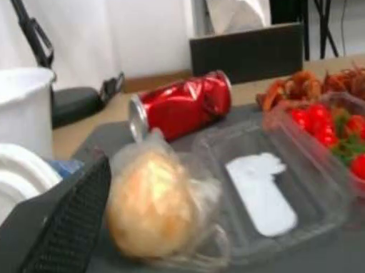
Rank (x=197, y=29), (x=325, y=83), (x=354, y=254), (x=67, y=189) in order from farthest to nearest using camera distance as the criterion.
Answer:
(x=197, y=29) > (x=325, y=83) > (x=354, y=254) > (x=67, y=189)

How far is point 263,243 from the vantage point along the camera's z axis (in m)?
0.258

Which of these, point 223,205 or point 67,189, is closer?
point 67,189

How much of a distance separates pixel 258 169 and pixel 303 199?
2.62 inches

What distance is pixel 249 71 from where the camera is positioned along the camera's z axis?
0.690 m

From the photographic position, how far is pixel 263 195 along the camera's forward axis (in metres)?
0.320

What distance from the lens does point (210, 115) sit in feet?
1.658

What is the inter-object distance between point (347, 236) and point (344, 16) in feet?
8.825

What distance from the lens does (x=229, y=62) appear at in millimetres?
684

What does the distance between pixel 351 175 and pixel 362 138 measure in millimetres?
102

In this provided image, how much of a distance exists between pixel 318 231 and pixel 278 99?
0.245 metres

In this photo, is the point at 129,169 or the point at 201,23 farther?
the point at 201,23

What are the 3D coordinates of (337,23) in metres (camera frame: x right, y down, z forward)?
(1.209, -0.662, 2.591)

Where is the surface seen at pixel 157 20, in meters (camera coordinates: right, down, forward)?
(-0.051, -0.185, 0.743)

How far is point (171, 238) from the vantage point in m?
0.265

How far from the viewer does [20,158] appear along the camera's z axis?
0.796ft

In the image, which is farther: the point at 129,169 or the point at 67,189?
the point at 129,169

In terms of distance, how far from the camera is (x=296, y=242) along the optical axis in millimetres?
256

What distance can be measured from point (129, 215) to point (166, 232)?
2.9 cm

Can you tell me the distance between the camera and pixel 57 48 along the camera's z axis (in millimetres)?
820

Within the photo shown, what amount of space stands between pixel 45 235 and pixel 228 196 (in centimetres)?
26.3

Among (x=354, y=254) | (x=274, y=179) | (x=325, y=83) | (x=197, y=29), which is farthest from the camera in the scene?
(x=197, y=29)

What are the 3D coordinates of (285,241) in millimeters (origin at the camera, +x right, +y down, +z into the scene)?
(78, 60, 258)
